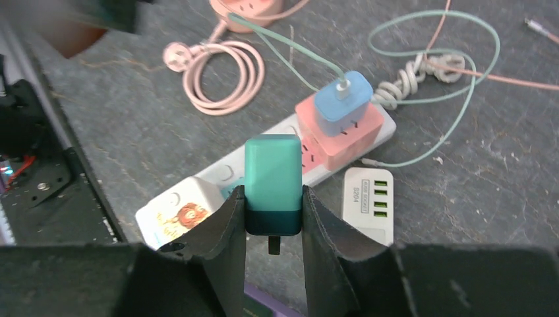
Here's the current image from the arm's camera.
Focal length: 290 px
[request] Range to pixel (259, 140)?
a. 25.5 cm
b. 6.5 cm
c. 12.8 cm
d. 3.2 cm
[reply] c. 12.8 cm
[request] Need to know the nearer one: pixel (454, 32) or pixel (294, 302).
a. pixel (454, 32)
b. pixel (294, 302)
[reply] b. pixel (294, 302)
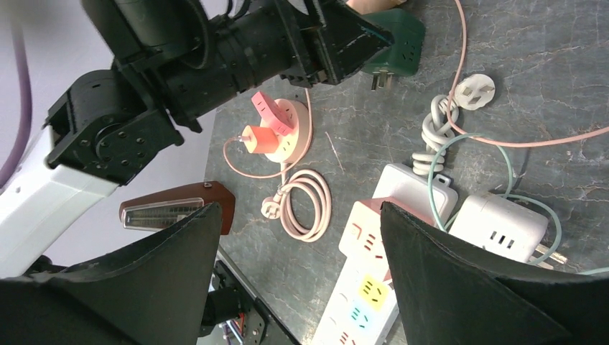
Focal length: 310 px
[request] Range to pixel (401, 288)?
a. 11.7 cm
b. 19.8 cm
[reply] a. 11.7 cm
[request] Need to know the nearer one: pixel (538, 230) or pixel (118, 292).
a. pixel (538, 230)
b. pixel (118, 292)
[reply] b. pixel (118, 292)
